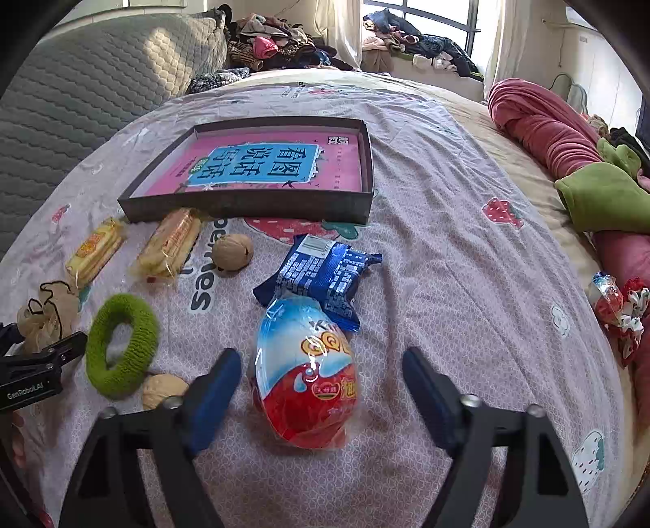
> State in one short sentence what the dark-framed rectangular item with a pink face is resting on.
It is resting on the bed.
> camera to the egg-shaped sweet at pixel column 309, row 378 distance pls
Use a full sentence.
From the viewpoint of this photo, the egg-shaped sweet at pixel column 309, row 378 is 8.9 centimeters away.
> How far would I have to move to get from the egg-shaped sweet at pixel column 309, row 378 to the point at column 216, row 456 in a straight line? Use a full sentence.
Between the egg-shaped sweet at pixel column 309, row 378 and the point at column 216, row 456, the distance is 7.9 centimeters.
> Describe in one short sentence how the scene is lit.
The scene is brightly lit by daylight, with a bright window in the background.
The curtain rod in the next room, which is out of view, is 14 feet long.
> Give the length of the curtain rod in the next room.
14 feet
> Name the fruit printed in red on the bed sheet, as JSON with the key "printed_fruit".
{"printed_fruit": "strawberry"}
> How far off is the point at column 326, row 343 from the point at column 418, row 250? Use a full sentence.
A straight line from the point at column 418, row 250 to the point at column 326, row 343 would be 13.9 centimeters long.
